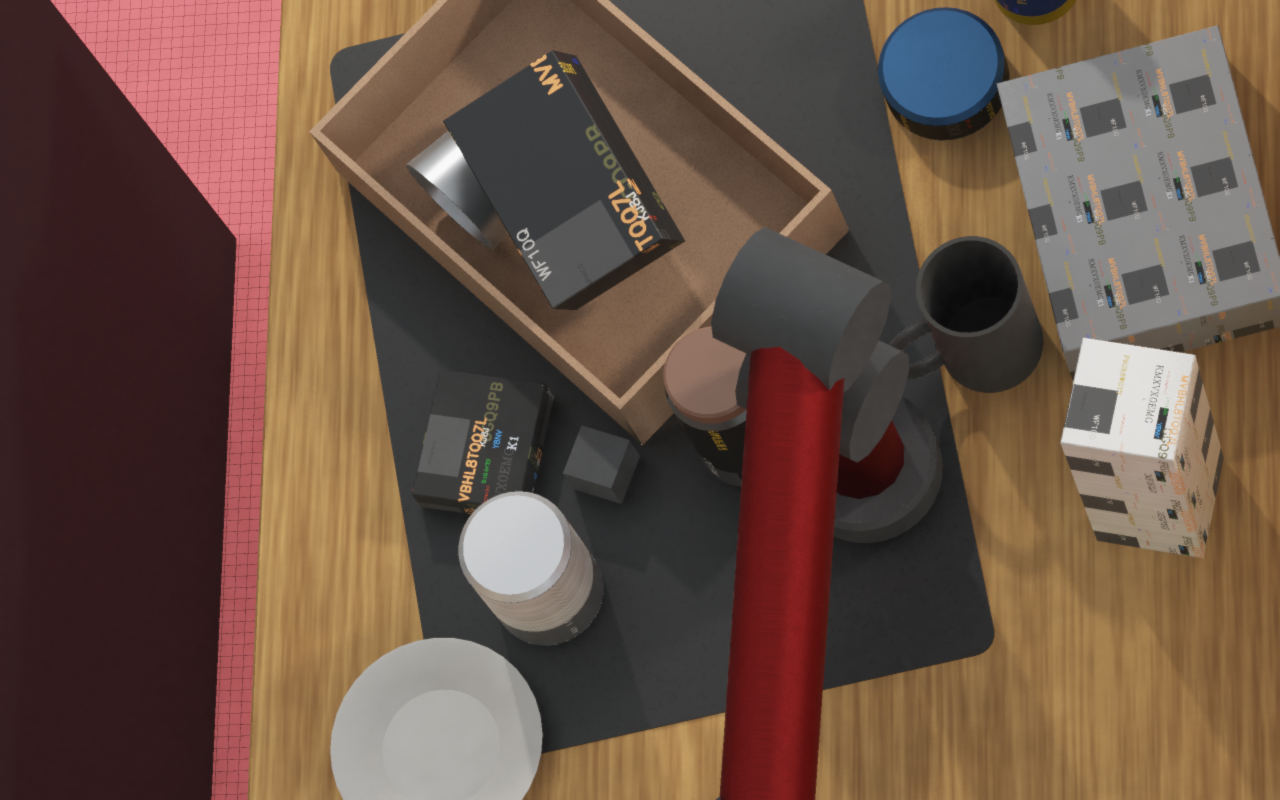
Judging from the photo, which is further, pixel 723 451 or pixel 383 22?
pixel 383 22

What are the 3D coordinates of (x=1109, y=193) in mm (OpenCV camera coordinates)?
(305, -134, 3196)

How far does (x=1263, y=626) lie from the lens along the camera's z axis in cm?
314.1

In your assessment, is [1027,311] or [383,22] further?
[383,22]

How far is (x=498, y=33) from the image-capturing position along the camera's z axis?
3376 mm

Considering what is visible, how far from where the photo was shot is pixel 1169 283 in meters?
3.17

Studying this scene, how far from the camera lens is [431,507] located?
3274 millimetres

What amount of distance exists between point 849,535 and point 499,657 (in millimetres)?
243

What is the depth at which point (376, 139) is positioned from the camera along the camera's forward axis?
3369mm

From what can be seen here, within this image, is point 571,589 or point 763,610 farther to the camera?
point 571,589

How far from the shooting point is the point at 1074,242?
3.19 m

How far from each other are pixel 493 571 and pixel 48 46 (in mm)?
663

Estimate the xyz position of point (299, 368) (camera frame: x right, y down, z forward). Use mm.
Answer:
(-231, -21, 3330)

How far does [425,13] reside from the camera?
331.1 centimetres

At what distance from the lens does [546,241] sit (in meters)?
3.20

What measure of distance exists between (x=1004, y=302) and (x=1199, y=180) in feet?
0.51

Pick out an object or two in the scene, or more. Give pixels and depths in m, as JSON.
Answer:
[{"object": "box", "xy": [1143, 447], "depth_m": 2.979}]

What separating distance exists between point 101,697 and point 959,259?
0.81 meters
